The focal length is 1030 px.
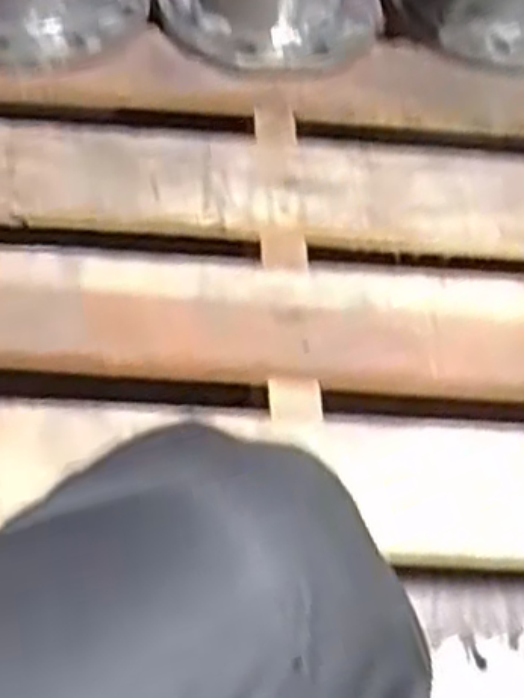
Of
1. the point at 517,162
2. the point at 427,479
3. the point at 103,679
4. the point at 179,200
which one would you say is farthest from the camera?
the point at 517,162

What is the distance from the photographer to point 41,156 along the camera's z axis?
33.15 inches

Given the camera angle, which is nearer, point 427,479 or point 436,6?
point 427,479

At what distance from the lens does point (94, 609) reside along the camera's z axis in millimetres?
325

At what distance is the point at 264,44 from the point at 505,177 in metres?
0.244

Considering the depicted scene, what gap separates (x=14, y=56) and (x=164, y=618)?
27.61 inches

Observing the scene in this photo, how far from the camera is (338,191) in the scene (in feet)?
2.773

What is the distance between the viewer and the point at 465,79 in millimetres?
939

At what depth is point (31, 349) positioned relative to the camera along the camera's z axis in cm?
73.1

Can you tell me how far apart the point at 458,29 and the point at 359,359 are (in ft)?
1.202

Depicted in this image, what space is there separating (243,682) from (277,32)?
2.332 ft

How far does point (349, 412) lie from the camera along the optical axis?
732 mm

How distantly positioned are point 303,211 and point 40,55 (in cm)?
28.9

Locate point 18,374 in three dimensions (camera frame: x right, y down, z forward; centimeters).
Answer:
(-17.1, 1.8, 72.2)

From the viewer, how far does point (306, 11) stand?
36.18 inches

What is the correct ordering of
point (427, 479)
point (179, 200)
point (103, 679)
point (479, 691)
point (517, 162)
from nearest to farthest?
point (103, 679) → point (479, 691) → point (427, 479) → point (179, 200) → point (517, 162)

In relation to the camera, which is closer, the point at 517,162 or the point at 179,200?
the point at 179,200

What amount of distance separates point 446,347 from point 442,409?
46 mm

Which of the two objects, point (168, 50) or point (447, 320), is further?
point (168, 50)

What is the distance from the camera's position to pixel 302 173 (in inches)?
33.40

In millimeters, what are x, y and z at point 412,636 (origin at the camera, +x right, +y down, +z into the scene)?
(51, 98, 373)

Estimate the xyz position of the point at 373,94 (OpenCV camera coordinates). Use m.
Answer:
(0.099, -0.226, 0.903)

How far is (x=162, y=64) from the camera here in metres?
0.908
